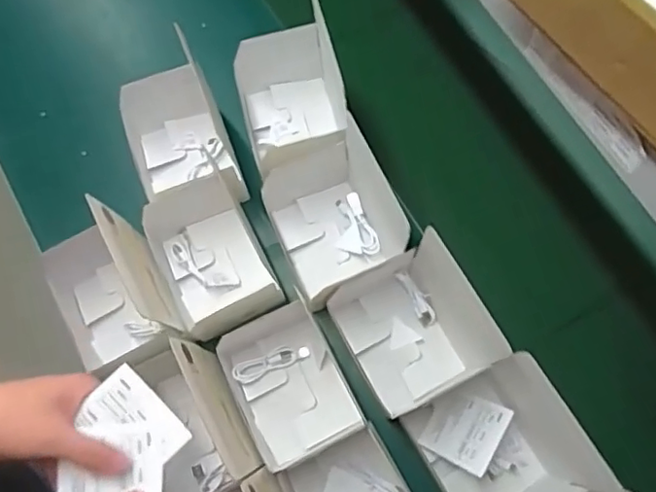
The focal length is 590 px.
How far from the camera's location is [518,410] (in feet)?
2.103

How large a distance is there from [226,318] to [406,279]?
21.4 centimetres

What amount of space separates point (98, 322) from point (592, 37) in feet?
2.092

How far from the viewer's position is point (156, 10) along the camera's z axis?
0.876m

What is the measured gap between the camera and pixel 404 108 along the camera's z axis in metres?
0.667

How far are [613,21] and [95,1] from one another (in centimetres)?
83.8

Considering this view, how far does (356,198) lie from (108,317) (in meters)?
0.346

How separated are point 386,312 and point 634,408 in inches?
10.92

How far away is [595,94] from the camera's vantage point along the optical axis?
13.75 inches

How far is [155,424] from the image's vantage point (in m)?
0.472

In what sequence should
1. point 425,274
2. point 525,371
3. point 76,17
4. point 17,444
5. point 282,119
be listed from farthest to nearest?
point 76,17 → point 282,119 → point 425,274 → point 525,371 → point 17,444

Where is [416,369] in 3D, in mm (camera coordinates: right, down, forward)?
(105, 146, 706)

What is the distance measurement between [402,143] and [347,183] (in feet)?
0.430

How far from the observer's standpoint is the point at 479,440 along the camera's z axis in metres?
0.645

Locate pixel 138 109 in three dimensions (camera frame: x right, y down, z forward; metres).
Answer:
(-0.241, -0.174, 0.748)

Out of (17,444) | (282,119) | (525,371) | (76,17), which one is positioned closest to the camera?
(17,444)

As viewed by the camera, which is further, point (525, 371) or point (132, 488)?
point (525, 371)

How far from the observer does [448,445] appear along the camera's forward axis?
0.654 m

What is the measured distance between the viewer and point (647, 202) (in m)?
0.369

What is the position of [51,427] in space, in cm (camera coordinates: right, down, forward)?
(-20.6, 13.5, 43.6)

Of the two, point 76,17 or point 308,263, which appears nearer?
point 308,263

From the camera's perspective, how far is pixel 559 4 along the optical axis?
29.6 centimetres
